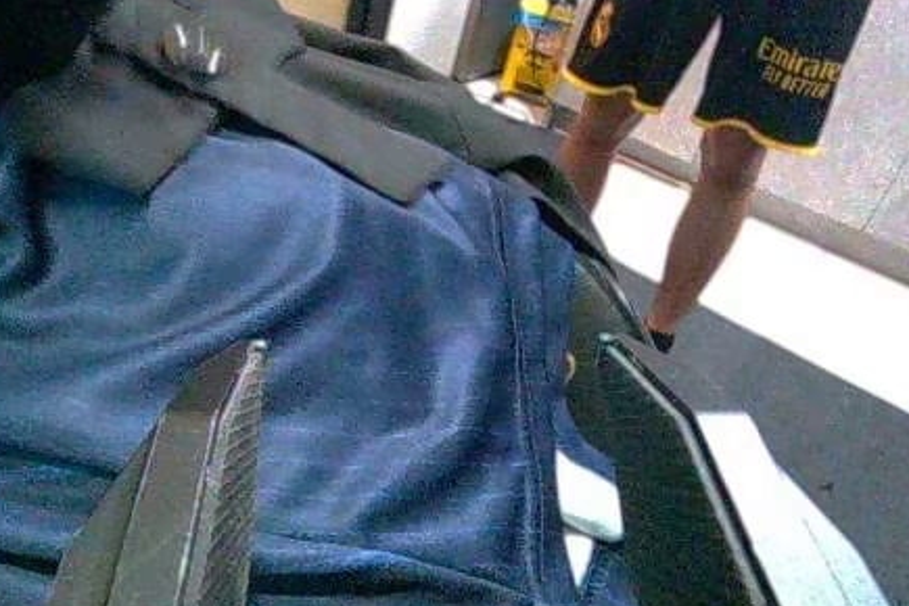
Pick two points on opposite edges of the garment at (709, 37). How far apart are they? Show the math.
Physical span: about 29.1 cm
Opposite edges: (596, 4), (839, 76)
Span in the image = sqrt((839 - 596)^2 + (76 - 4)^2) = 253 px
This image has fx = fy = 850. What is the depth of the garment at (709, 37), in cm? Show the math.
Depth = focal length * physical span / span in the image = 850 * 29.1 / 253 = 97.8 cm
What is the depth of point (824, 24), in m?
0.98
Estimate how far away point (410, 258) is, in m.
0.21
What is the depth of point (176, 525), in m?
0.08
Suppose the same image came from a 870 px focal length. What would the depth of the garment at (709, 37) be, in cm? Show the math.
Depth = focal length * physical span / span in the image = 870 * 29.1 / 253 = 100.1 cm
